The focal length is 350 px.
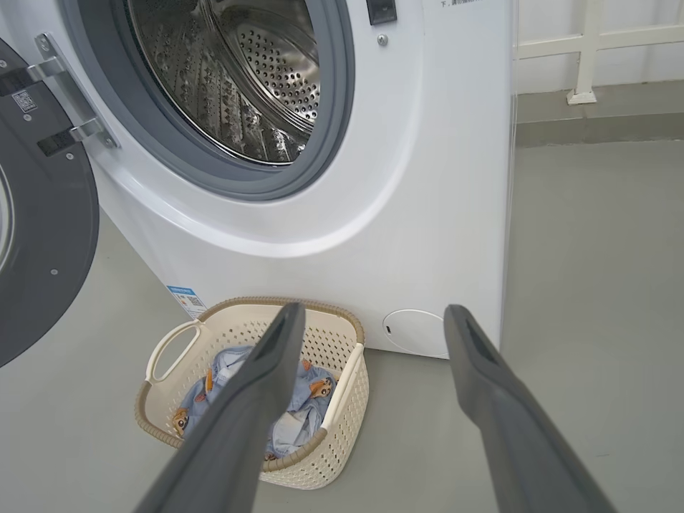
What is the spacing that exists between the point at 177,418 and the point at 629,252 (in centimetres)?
77.1

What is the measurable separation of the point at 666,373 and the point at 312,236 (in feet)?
1.614

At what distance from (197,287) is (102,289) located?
0.504 metres

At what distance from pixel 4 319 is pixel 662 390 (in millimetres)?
819

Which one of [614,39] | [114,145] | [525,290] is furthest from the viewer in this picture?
[614,39]

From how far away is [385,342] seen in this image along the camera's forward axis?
0.533m

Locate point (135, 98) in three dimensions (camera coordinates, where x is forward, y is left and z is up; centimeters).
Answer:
(43.3, 24.8, 19.0)

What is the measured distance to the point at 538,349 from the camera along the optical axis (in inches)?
19.82

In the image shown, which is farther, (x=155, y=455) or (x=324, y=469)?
(x=155, y=455)

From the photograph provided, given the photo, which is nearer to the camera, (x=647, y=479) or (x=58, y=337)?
(x=647, y=479)

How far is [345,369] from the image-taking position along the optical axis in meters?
0.384

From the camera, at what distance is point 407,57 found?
0.910 feet

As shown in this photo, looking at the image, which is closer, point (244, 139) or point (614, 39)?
point (244, 139)

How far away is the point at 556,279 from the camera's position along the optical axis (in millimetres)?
590

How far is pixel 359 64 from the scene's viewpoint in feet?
0.977

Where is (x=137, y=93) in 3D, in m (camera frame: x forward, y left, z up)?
(0.434, 0.246, 0.196)

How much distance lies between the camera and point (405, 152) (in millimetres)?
323

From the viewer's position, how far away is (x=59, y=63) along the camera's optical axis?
0.401 meters

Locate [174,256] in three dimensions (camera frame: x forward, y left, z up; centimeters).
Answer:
(58.9, 27.1, 0.0)

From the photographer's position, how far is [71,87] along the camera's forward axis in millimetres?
416

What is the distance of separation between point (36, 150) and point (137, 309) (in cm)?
52.2

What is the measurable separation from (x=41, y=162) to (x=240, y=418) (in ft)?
1.640

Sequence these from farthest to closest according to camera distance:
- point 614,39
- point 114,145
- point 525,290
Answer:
point 614,39 → point 525,290 → point 114,145
